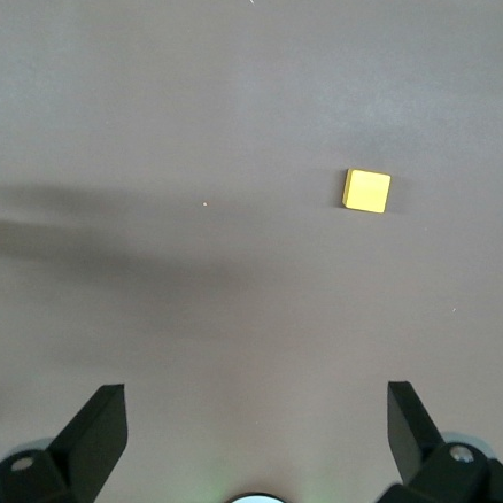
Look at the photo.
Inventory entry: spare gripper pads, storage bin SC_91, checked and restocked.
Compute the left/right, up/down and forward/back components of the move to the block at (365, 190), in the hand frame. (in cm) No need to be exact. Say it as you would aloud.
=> Twelve centimetres right; six centimetres up; forty-two centimetres forward
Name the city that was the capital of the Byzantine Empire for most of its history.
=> Constantinople was the capital of the Byzantine Empire for most of its history.
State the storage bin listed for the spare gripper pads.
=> The spare gripper pads are listed in storage bin SC_91.
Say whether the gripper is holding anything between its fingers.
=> No, it's empty.
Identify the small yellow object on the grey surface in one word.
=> Block
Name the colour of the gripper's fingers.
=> Black.
